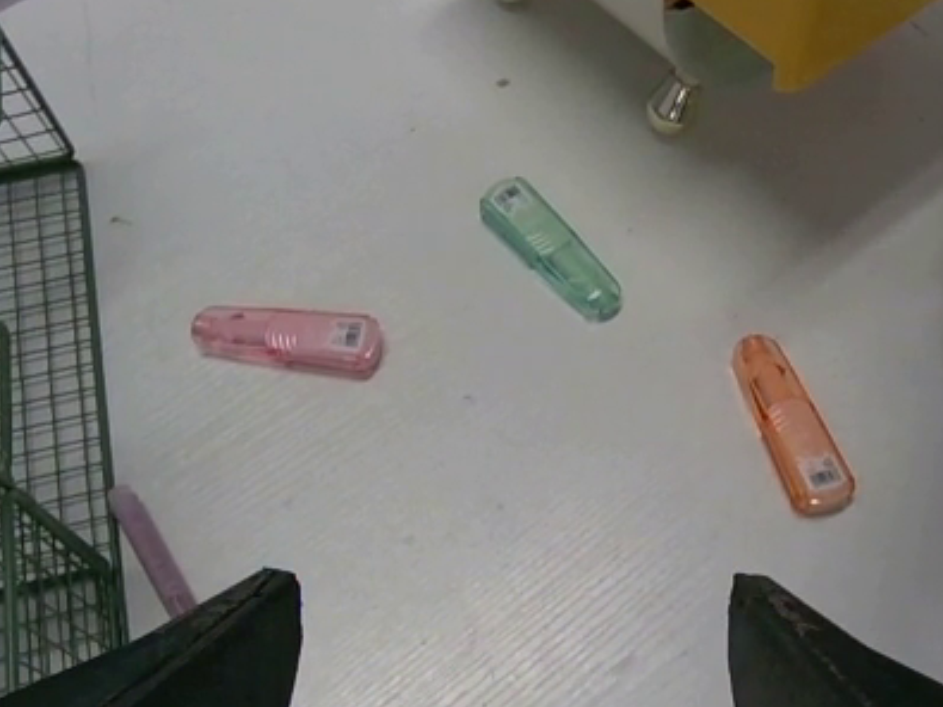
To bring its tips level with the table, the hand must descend 0.222 metres.
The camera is 0.367 metres above the table.
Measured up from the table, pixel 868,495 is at 0.000 metres.
